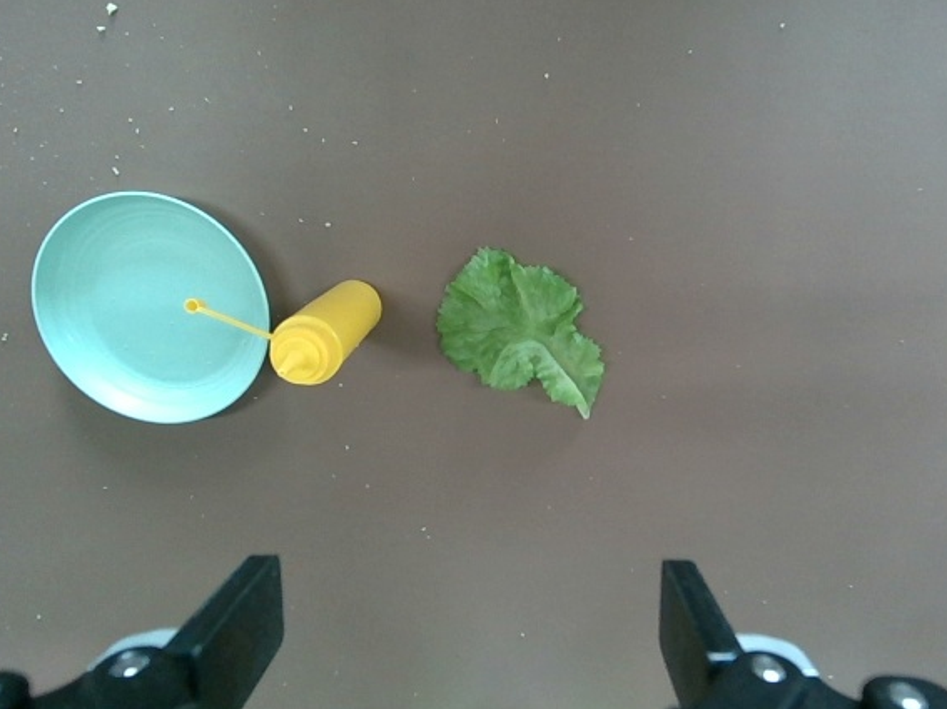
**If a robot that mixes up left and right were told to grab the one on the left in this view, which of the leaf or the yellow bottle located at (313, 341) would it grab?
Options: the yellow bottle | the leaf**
the leaf

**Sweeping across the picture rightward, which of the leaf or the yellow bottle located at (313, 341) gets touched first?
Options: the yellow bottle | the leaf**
the yellow bottle

